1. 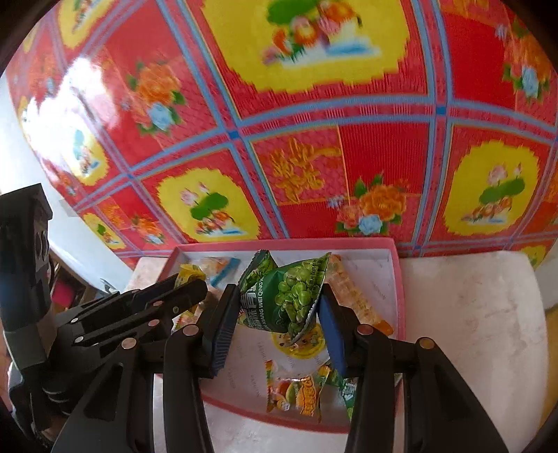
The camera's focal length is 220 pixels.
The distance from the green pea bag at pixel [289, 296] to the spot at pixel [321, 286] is 1.7 cm.
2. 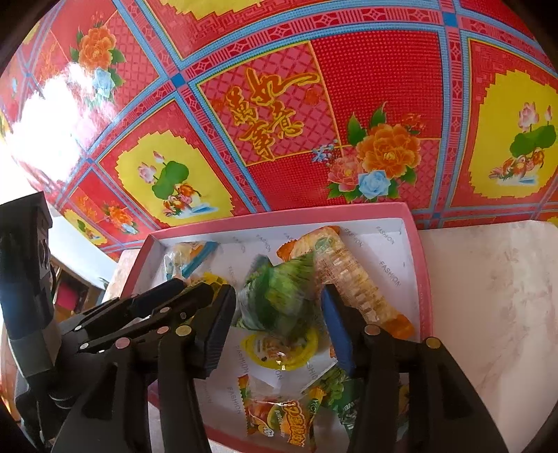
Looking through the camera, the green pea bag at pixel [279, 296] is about 11.2 cm away.
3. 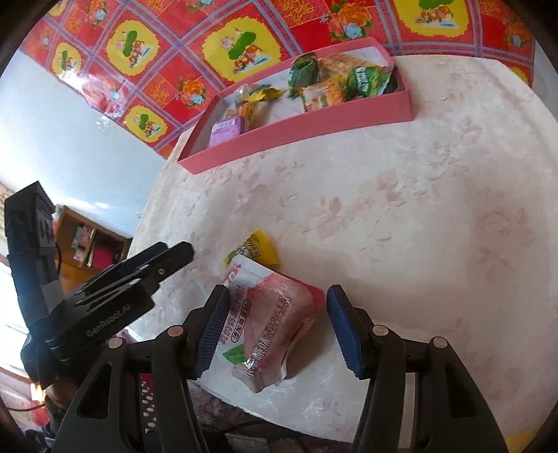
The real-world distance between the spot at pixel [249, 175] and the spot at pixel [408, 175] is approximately 15.1 cm.
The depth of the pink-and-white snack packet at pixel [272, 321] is 10.3 cm.
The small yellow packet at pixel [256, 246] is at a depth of 15.4 cm.
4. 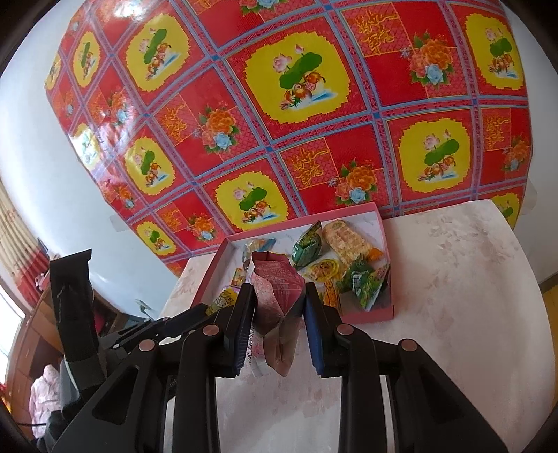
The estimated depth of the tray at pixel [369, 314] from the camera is 18.7 cm.
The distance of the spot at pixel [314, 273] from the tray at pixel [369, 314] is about 9.5 cm.
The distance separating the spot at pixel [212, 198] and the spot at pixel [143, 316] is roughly 128.5 cm.
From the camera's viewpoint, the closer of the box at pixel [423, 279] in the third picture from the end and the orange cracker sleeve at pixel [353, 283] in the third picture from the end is the box.
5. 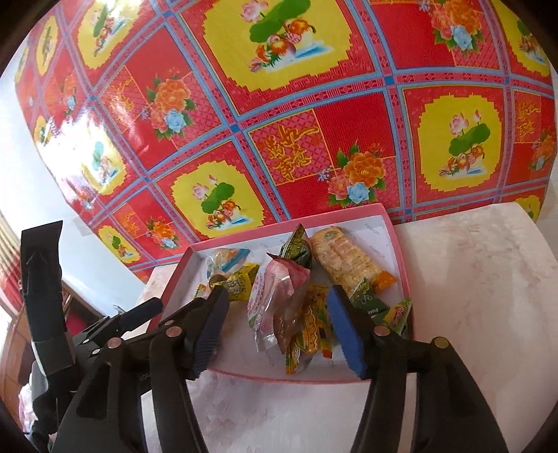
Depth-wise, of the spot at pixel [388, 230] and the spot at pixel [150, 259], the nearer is the spot at pixel [388, 230].
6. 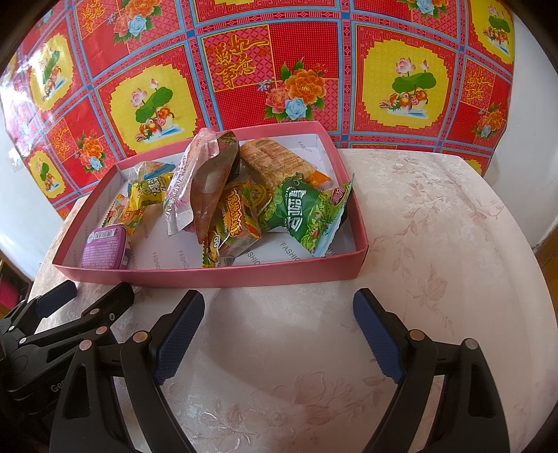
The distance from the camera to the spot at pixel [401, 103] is 18.3 cm.
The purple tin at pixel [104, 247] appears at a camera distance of 13.6 cm.
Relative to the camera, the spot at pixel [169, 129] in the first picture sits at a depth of 14.8 cm.
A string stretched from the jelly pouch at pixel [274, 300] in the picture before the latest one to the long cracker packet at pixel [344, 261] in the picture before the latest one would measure 8.2 cm.
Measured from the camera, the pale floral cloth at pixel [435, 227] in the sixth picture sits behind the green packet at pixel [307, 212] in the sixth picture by 2.5 cm.
